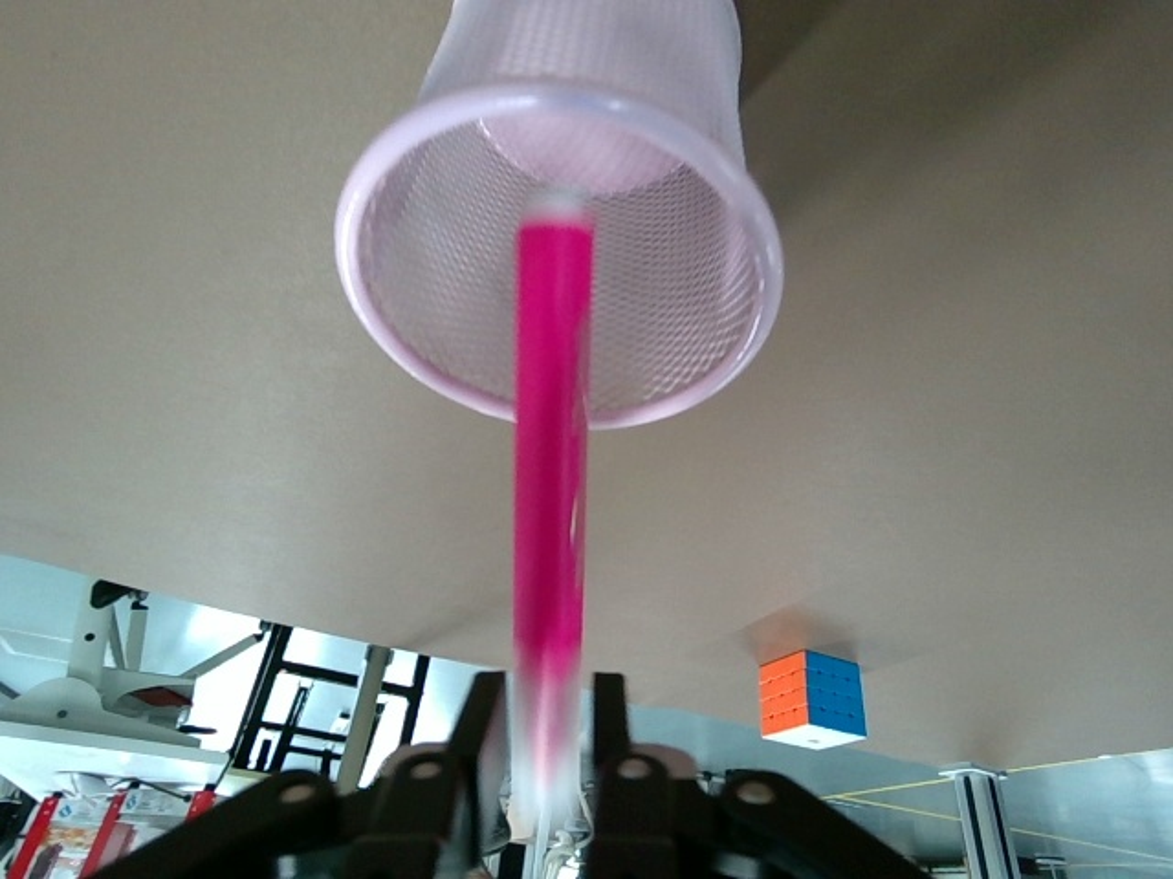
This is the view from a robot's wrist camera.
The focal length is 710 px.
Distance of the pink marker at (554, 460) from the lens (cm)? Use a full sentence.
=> Seen from the camera, the pink marker at (554, 460) lies at a depth of 12.8 centimetres.
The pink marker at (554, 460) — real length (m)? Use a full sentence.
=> The real-world length of the pink marker at (554, 460) comes to approximately 0.129 metres.
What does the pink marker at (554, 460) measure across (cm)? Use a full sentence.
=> The real width of the pink marker at (554, 460) is roughly 1.3 centimetres.
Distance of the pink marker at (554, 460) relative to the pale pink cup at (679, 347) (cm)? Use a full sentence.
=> The 3D distance between the pale pink cup at (679, 347) and the pink marker at (554, 460) comes to 6.2 centimetres.
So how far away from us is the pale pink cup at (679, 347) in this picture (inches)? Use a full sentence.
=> Along the camera's viewing axis, the pale pink cup at (679, 347) is 6.9 inches out.
